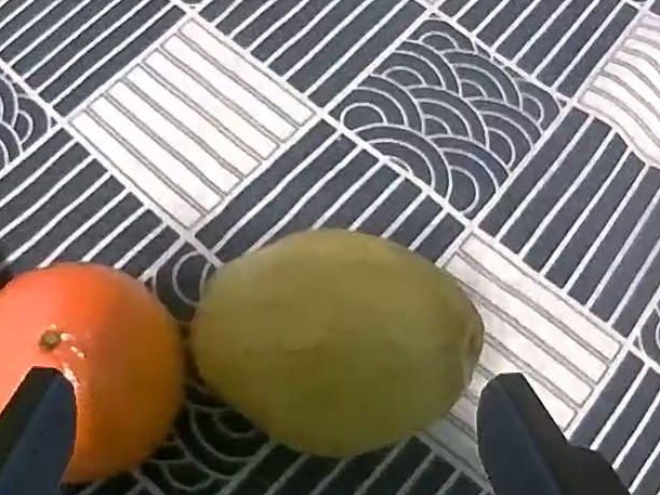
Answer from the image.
Query: The large orange at <94, 324> is where the green oval fruit at <334, 339> has to end up. Which way does it move, left or right? Format: JSON
Result: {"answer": "left"}
Query: In this gripper camera view, is the green oval fruit at <334, 339> too wide to fit between fingers that open to 7 inches? Format: JSON
Result: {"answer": false}
